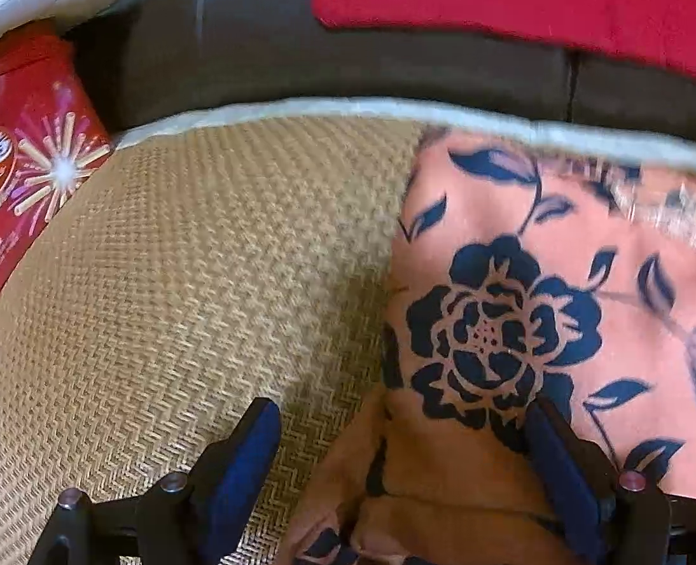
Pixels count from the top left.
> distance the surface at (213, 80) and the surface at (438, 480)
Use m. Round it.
0.39 metres
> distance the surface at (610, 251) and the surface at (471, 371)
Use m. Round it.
0.09 metres
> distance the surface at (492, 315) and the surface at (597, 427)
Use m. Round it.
0.06 metres
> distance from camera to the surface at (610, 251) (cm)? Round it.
15 centimetres
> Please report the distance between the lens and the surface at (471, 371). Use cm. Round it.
13 centimetres
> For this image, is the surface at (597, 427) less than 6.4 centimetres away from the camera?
no
